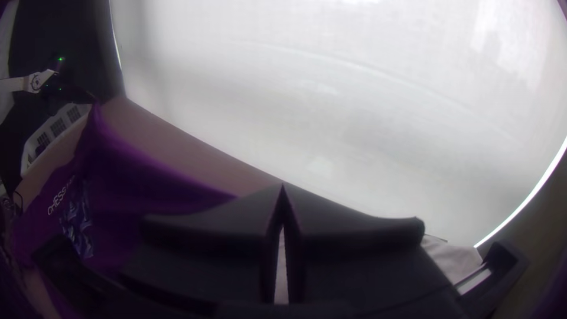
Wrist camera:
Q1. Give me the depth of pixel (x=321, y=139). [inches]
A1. 18.2 in

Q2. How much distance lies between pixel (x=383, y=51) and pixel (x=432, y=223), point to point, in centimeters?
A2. 48.2 cm

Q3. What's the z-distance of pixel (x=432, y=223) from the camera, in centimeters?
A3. 42.0 cm

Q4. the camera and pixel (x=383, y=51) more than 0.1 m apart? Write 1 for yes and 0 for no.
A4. 1

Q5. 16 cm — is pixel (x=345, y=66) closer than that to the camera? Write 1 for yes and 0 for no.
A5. 0

